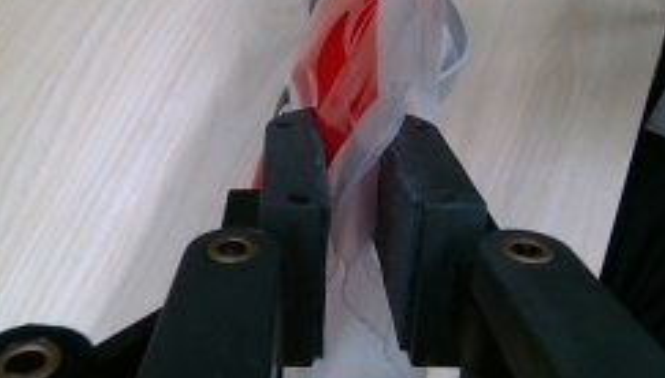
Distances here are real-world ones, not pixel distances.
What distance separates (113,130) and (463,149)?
0.23 metres

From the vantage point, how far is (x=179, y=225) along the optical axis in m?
0.36

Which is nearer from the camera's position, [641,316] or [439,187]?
[439,187]

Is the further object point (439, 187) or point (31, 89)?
point (31, 89)

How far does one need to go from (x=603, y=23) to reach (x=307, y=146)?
385 millimetres

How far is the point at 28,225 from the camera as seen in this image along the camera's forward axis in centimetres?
35.5

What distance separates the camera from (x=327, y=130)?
118 millimetres

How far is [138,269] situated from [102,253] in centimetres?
2.4

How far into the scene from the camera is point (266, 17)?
16.06 inches

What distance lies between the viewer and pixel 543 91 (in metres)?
0.40

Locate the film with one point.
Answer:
(359,108)

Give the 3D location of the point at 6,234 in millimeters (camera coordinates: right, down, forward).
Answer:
(-198, 27, 353)

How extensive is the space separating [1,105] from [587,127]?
38.4 cm

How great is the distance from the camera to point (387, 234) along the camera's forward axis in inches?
3.98

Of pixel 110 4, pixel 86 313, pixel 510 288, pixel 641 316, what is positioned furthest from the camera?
pixel 641 316

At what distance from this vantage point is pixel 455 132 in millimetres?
387

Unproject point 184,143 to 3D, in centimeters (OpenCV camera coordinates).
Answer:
(-9.5, -2.9, 37.6)

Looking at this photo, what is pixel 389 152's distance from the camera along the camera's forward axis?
104 mm
